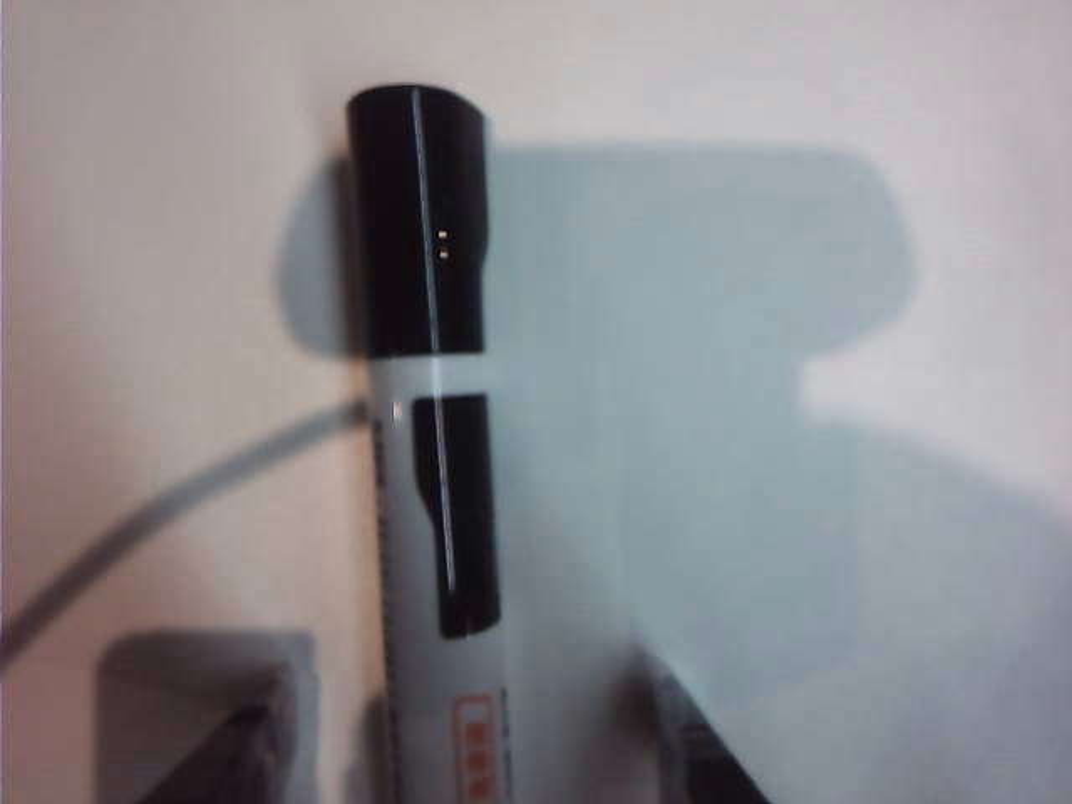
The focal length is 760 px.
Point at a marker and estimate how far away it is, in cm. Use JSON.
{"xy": [414, 134], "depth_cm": 8.6}
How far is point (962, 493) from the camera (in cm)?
9.9
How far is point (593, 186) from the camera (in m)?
0.099
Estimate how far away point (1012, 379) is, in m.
0.098
